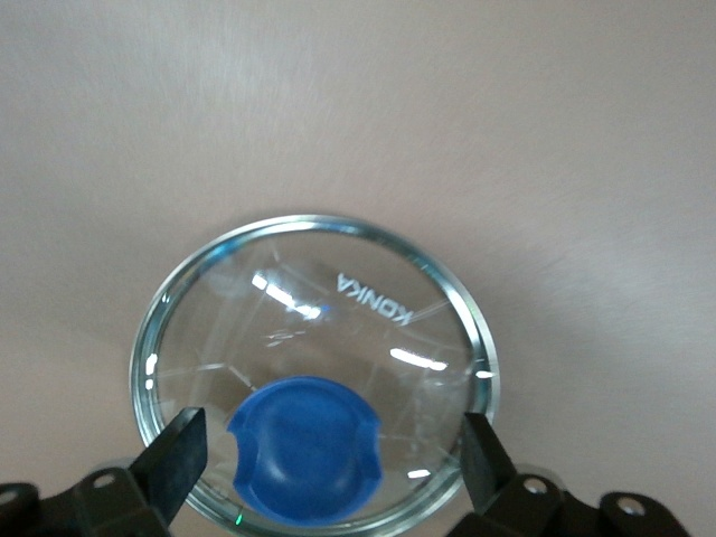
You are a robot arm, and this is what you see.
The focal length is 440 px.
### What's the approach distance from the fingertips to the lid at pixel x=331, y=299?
0.041 metres

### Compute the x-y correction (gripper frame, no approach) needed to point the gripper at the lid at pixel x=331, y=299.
left by 0.003 metres; up by 0.047 metres

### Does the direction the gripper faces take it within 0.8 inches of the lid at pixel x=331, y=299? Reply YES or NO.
NO

